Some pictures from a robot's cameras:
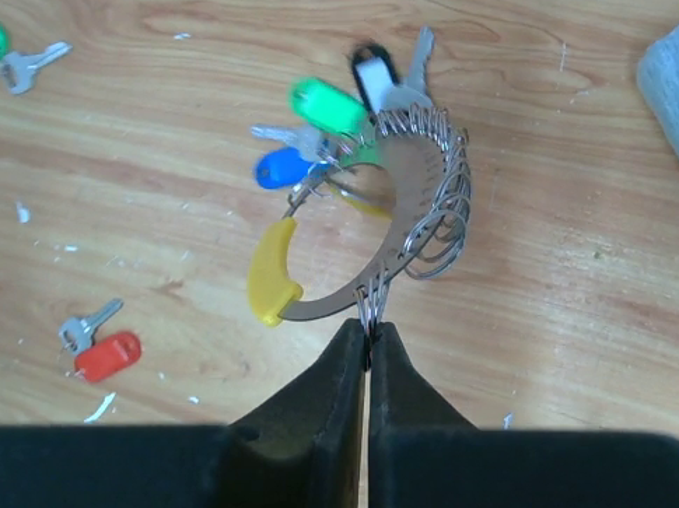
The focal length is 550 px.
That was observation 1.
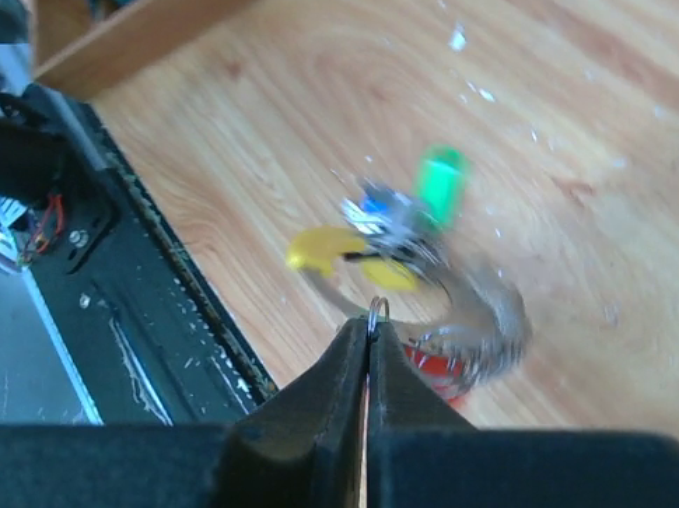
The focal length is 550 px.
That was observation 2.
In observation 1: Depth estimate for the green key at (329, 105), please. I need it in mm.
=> approx. 291 mm
